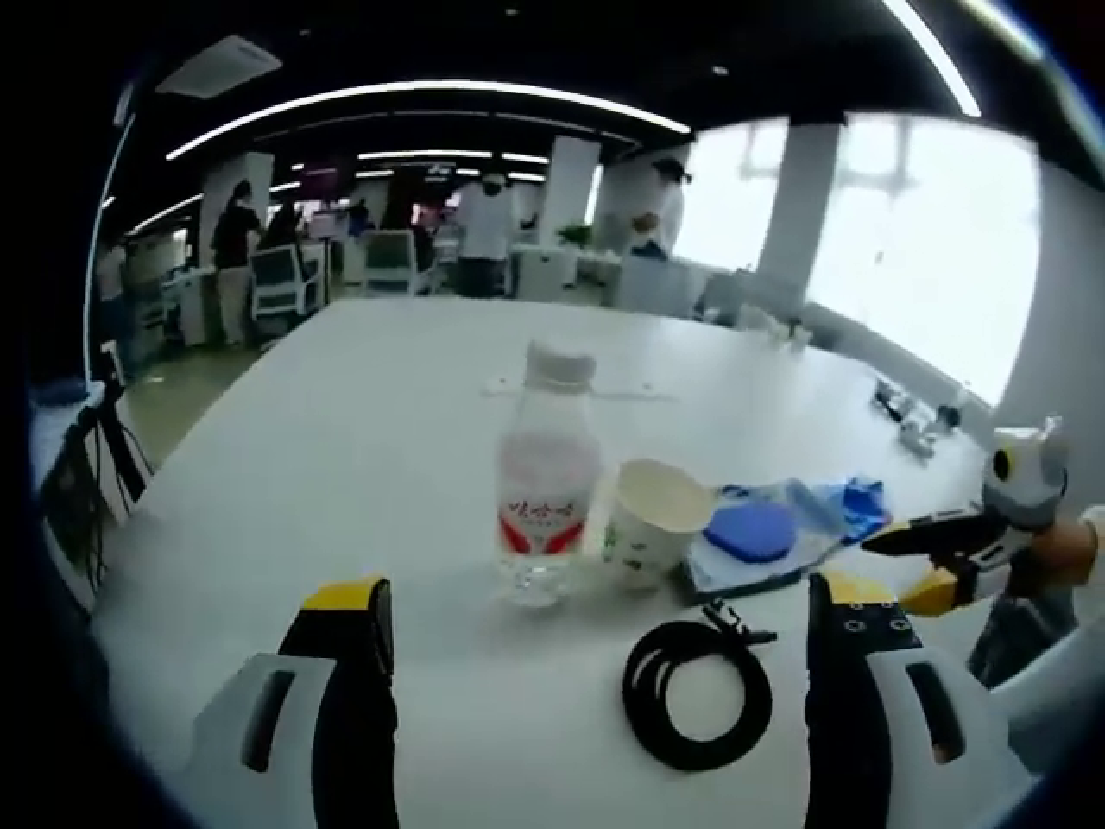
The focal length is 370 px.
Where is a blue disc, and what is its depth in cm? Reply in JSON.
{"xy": [757, 534], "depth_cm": 31.3}
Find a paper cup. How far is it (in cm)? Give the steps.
Location: (662, 508)
Edges: (609, 516), (693, 537)
Span in pixels = √((693 - 609)² + (537 - 516)²) = 87 px
Physical span ≈ 5.5 cm
Distance = focal length × physical span / span in pixels = 370 × 5.5 / 87 = 23.4 cm
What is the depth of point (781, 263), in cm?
257.1
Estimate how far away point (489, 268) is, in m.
2.472
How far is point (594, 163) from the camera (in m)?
4.555
